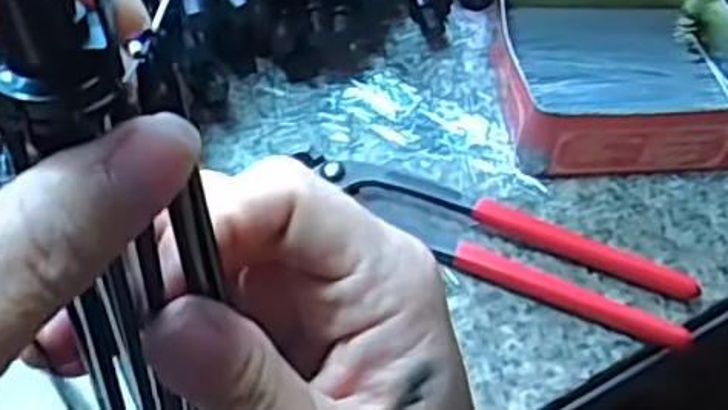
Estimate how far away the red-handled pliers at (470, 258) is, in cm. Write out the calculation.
Opposite edges: (297, 152), (685, 300)
True size parallel to the image plane ≈ 19.5 cm
Size in pixels = √((685 − 297)² + (300 − 152)²) = 415 px
Focal length ≈ 920 px
Depth = focal length × true size / size in pixels = 920 × 19.5 / 415 = 43.2 cm
